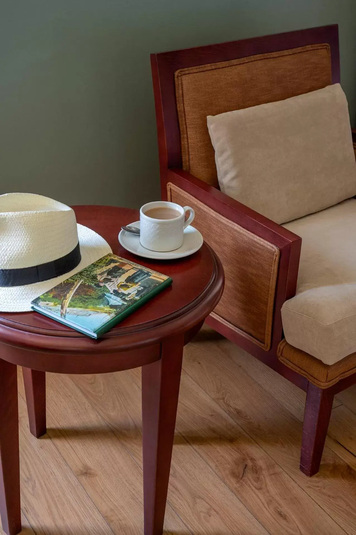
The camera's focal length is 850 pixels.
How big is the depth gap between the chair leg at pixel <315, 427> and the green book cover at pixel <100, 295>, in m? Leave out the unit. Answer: 0.28
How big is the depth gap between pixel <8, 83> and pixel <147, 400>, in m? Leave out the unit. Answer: 0.41
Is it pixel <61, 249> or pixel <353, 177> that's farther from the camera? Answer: pixel <353, 177>
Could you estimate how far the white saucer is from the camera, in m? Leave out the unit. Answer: 1.52
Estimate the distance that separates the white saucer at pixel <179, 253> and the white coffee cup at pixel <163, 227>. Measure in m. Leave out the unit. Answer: 0.06
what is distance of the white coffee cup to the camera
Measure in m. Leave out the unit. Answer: 1.50
